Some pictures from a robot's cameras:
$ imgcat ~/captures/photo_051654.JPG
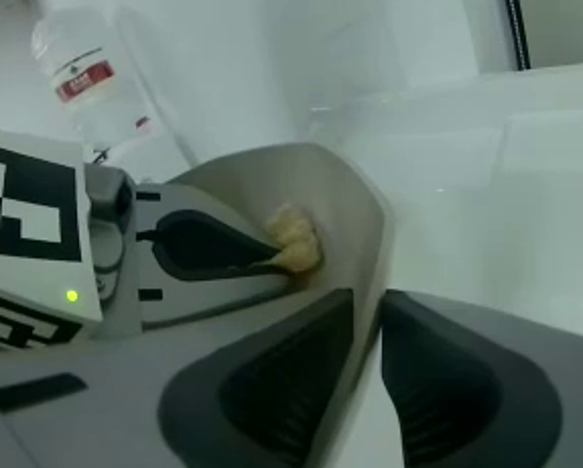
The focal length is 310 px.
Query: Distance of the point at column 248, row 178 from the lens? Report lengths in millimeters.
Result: approx. 273 mm
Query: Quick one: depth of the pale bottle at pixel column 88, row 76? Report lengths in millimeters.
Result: approx. 790 mm
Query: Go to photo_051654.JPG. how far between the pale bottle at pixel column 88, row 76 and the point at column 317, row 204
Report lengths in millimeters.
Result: approx. 939 mm
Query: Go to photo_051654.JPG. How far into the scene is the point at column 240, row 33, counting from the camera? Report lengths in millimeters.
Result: approx. 458 mm
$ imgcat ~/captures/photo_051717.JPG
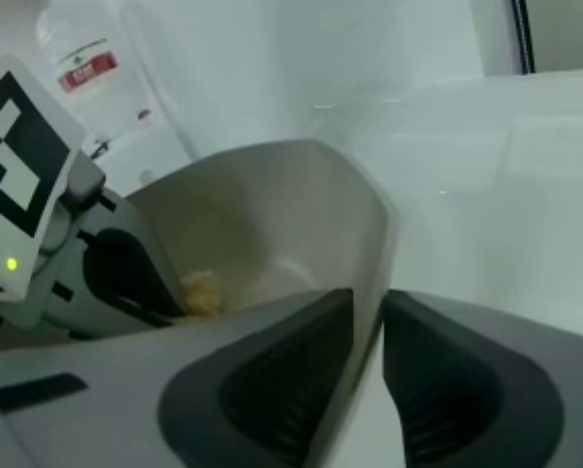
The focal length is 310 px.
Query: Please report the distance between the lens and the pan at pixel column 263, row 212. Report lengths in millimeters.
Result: approx. 260 mm
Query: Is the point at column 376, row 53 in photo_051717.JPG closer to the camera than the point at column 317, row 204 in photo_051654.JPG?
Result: nope
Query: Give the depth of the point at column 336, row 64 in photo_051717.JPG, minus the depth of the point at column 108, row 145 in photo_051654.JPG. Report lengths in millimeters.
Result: -559 mm
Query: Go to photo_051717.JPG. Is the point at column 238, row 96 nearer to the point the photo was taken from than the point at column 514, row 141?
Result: nope
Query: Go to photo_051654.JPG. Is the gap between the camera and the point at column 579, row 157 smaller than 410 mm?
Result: yep
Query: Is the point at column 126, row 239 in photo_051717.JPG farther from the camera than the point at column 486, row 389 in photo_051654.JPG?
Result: yep
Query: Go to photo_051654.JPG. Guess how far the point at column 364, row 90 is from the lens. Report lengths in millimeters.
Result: approx. 368 mm
